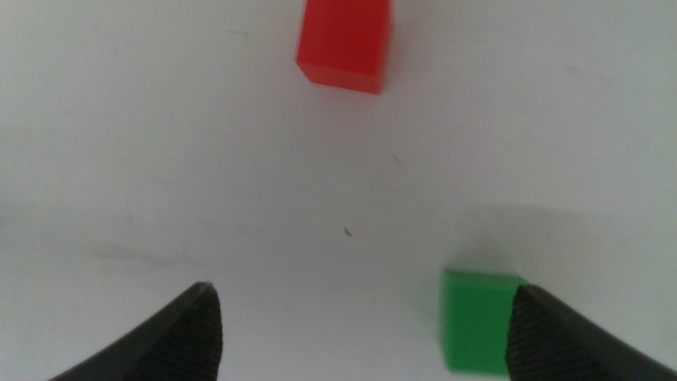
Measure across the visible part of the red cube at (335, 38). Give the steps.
True size ≈ 4.8 cm
Opposite edges: (301, 33), (387, 47)
Size in pixels = √((387 − 301)² + (47 − 33)²) = 87 px
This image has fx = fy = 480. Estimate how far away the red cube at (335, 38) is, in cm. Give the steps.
Depth = focal length × true size / size in pixels = 480 × 4.8 / 87 = 26.5 cm
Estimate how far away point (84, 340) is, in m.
0.352
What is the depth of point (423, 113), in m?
0.322
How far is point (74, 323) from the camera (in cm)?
35.2
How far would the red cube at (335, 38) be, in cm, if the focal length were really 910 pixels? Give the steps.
Depth = focal length × true size / size in pixels = 910 × 4.8 / 87 = 50.2 cm
